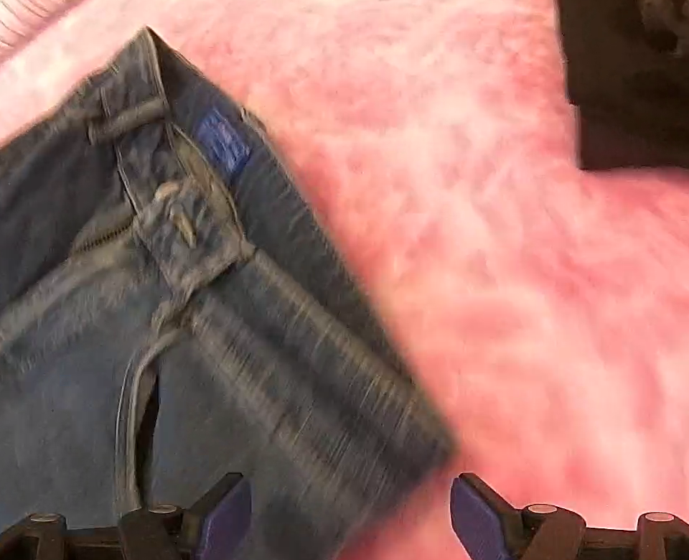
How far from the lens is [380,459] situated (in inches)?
7.03

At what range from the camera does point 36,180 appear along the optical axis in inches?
11.36

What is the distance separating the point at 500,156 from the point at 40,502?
10.41 inches

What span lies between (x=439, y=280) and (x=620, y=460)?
103 millimetres

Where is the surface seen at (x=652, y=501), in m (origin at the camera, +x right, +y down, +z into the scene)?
(0.109, 0.073, 0.155)

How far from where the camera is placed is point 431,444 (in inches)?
7.03

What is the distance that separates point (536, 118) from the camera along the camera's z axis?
0.817 ft

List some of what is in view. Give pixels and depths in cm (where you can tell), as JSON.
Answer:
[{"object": "blanket", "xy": [563, 324], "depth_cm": 20.0}, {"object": "white ribbed cover", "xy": [10, 1], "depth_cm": 51.3}, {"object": "jeans", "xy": [347, 433]}, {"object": "blue label", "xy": [219, 137]}]

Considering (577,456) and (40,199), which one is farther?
(40,199)

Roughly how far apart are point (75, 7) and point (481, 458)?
660 millimetres

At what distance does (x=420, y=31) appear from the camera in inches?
12.31

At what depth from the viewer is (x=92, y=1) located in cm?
53.1

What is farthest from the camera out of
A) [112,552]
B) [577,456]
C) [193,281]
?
[193,281]

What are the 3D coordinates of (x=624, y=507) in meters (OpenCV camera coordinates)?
(0.099, 0.076, 0.157)

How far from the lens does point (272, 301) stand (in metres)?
0.220

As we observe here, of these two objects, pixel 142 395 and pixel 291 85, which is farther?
pixel 291 85

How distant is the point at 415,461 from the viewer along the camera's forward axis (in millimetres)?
178

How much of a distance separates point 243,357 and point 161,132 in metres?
0.150
